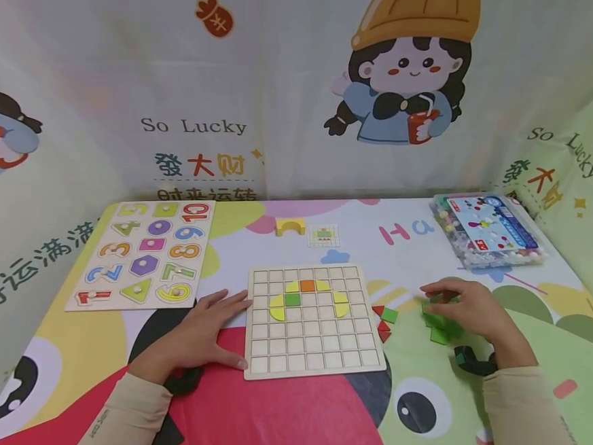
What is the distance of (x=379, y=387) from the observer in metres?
0.469

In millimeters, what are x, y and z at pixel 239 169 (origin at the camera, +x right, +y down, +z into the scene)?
(-134, -140, 746)

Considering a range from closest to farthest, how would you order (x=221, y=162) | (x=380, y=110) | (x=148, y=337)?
(x=148, y=337)
(x=380, y=110)
(x=221, y=162)

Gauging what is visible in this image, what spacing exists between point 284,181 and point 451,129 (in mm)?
391

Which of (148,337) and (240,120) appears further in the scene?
(240,120)

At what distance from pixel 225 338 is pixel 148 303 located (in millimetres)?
157

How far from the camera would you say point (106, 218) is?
0.716 metres

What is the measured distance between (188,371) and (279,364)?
0.447 feet

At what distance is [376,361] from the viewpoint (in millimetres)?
495

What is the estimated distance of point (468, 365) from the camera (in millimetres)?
455

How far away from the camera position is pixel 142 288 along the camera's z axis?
582mm

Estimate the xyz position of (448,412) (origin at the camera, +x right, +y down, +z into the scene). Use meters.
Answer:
(0.220, 0.306, 0.449)

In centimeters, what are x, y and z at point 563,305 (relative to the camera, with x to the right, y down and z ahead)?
(49.1, 17.0, 56.5)

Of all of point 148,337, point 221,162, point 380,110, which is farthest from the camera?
point 221,162

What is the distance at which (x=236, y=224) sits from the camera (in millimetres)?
706

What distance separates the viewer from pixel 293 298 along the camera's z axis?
572 mm

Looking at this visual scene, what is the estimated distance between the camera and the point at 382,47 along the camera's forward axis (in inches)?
21.39

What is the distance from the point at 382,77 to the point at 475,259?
1.404 feet

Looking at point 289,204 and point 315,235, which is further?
point 289,204

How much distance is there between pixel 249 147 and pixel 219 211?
176mm

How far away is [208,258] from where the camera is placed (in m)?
0.639

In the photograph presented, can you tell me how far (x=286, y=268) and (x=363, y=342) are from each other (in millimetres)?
205
